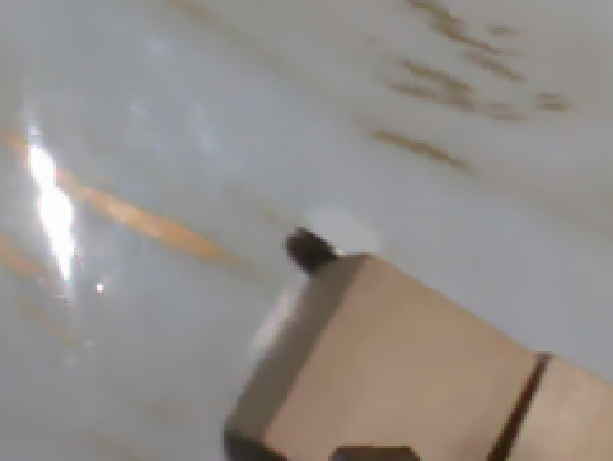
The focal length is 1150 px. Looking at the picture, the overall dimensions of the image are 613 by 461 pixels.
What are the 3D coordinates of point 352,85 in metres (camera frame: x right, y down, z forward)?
(0.013, -0.040, 0.323)

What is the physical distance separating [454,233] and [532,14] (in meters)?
0.068

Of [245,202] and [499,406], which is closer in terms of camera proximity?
[499,406]

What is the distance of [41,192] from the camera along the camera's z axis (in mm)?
300

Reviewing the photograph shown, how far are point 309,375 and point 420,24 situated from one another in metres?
0.118

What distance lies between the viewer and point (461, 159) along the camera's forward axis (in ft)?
1.073

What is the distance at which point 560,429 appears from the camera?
0.272 metres

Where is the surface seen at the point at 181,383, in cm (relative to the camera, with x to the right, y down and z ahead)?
(-3.3, 4.0, 30.2)

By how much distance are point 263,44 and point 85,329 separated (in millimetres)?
93

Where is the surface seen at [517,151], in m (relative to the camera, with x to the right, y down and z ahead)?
(0.059, -0.022, 0.331)

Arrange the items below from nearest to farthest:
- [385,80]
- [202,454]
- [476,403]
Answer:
[476,403] → [202,454] → [385,80]

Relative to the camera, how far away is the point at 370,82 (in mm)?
324

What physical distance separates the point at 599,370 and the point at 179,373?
116 mm

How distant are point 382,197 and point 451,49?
4.7 cm

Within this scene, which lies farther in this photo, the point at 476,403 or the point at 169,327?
the point at 169,327

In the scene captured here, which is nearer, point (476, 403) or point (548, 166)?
point (476, 403)

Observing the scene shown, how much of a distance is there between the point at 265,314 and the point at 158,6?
3.52 inches

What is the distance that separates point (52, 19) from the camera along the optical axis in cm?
30.6

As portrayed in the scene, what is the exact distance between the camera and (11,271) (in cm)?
29.6

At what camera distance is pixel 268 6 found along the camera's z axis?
320 mm

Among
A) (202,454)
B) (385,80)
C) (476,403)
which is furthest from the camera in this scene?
(385,80)

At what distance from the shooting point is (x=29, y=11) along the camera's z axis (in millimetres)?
305

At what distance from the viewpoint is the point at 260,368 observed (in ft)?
1.005
